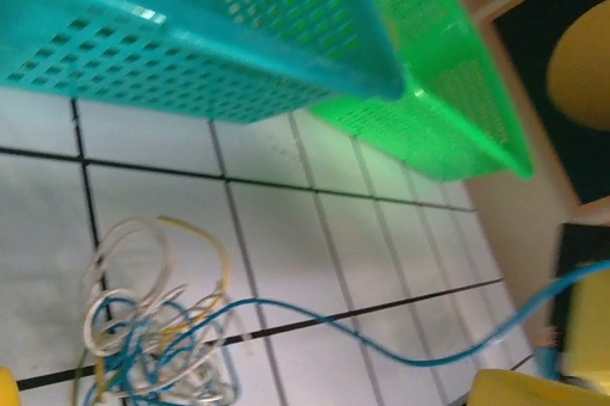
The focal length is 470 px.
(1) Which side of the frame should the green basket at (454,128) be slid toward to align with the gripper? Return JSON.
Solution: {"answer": "left"}
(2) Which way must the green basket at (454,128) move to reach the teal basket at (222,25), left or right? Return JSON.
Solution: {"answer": "left"}
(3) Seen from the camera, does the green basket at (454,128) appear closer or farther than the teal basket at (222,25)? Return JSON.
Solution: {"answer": "farther"}
